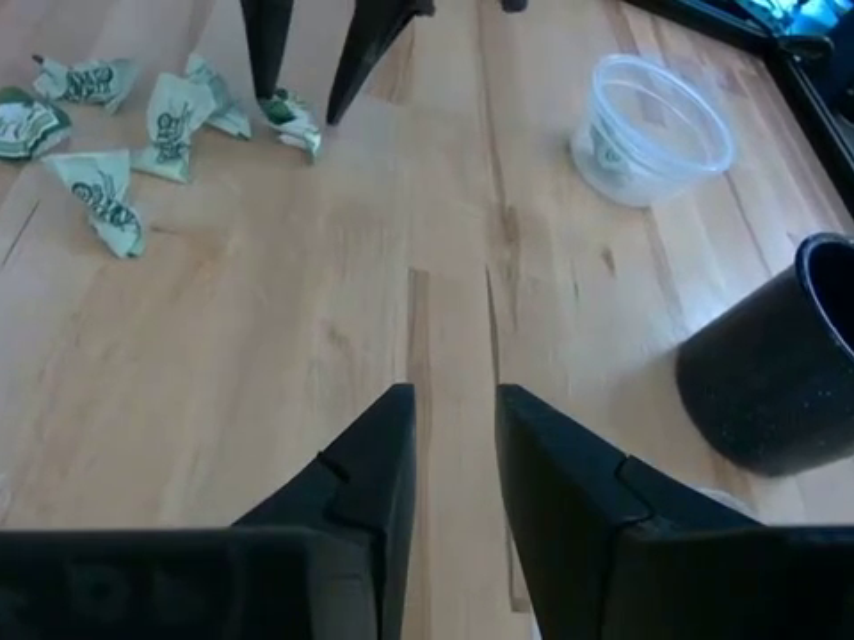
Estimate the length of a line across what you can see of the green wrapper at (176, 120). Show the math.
Real size ≈ 4.5 cm
Opposite edges: (157, 174), (190, 82)
Size in the image = sqrt((190 - 157)^2 + (174 - 82)^2) = 98 px
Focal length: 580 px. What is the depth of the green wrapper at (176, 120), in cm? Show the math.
Distance from the camera = focal length * real size / size in the image = 580 * 4.5 / 98 = 26.6 cm
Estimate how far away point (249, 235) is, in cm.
26.9
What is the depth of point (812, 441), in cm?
26.2
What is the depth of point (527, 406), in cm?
9.5
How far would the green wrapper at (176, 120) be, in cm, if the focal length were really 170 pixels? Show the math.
Distance from the camera = focal length * real size / size in the image = 170 * 4.5 / 98 = 7.8 cm
